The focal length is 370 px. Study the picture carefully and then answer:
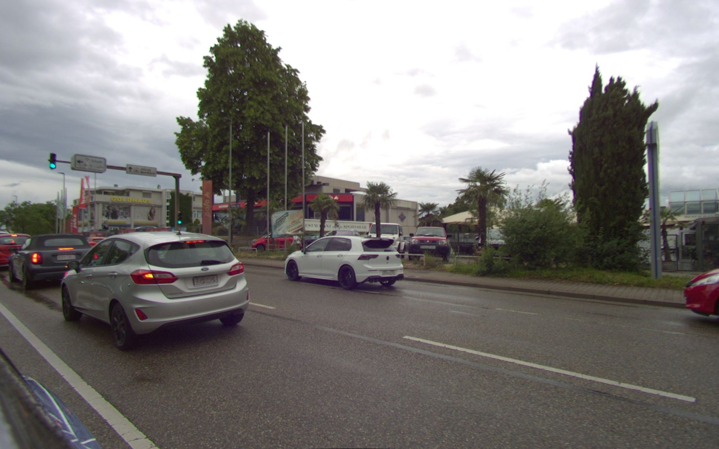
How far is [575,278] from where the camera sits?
11341 mm

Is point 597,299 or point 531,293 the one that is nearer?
point 597,299

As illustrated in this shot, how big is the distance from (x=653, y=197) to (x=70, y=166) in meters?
27.4

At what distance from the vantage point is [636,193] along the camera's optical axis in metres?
12.6

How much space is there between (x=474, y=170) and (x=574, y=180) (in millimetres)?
3767

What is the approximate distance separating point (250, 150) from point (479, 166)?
2097 cm

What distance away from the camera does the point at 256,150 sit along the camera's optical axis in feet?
94.7

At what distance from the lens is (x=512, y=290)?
10445 millimetres

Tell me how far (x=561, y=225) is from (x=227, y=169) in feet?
76.9

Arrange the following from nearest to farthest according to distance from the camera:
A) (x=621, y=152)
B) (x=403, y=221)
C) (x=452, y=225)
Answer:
(x=621, y=152), (x=452, y=225), (x=403, y=221)

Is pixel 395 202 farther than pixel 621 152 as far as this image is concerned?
Yes

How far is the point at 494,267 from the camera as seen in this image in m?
12.8

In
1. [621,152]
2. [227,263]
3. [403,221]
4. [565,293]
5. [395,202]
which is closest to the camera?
[227,263]

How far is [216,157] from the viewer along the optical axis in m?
29.2

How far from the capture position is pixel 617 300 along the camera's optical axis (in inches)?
348

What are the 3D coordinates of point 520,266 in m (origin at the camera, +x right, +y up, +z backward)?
(5.84, -1.49, -13.12)

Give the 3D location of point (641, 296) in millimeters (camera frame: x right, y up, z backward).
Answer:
(6818, -1686, -8850)

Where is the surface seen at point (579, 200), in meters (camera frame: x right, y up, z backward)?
(8.34, 0.82, -13.82)

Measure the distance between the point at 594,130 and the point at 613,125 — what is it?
0.58 m

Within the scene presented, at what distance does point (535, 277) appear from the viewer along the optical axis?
1197cm

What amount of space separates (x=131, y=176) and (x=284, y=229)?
10.9 meters

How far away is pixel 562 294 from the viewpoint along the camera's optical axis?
962 centimetres

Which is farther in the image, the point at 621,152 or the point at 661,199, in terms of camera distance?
the point at 621,152
